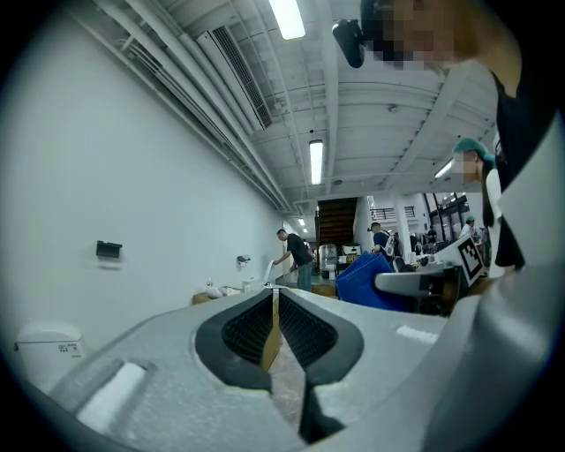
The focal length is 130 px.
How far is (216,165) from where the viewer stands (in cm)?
177.3

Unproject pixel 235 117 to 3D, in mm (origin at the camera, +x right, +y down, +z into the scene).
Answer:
(-499, -1234, 1274)

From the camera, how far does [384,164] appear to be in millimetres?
2465

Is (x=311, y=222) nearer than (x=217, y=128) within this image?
No

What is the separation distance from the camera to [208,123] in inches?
52.10

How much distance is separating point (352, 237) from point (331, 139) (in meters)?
3.66

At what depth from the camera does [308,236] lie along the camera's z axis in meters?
4.96

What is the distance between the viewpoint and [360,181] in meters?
3.18

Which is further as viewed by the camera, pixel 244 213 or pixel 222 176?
pixel 244 213

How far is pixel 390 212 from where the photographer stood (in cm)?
336.6

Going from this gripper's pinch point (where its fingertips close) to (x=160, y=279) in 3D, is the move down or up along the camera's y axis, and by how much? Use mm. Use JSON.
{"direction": "down", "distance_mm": 427}

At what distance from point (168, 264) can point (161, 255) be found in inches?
4.00

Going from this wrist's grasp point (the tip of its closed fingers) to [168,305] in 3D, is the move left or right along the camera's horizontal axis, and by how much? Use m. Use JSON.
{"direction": "left", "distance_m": 1.003}

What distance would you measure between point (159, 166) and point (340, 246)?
4.96 metres

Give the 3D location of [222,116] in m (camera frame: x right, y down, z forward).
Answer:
(-0.668, -1.283, 1.265)

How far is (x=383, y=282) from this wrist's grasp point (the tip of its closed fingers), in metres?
0.12

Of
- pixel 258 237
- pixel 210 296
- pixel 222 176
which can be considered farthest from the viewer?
pixel 258 237

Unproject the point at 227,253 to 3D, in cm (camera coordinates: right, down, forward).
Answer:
(-74.0, 43.6, 185.0)

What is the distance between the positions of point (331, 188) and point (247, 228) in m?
2.53

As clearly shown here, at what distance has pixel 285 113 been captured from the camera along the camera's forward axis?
1.53m

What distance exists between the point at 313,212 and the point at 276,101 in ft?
12.26

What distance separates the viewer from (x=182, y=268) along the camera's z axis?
1.13 m

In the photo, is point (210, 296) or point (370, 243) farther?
point (370, 243)

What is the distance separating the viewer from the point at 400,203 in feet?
9.70

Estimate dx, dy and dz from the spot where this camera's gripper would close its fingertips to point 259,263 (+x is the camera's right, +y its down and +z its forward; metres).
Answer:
(-0.409, 0.815, 2.731)

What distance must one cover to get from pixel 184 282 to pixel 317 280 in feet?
10.20

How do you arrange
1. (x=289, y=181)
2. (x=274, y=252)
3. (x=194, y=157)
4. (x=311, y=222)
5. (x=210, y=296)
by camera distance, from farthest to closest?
(x=311, y=222), (x=274, y=252), (x=289, y=181), (x=194, y=157), (x=210, y=296)
